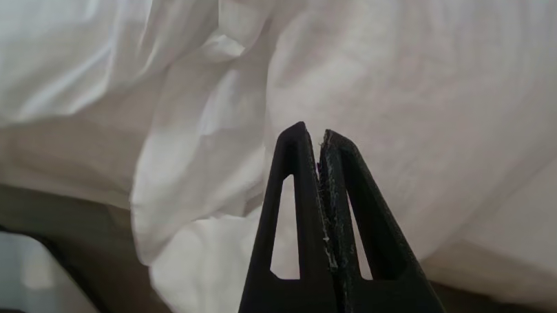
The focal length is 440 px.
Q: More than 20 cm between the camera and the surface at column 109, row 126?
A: yes
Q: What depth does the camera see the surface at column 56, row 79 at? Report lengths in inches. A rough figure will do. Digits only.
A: 11
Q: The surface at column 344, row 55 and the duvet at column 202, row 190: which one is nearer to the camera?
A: surface at column 344, row 55
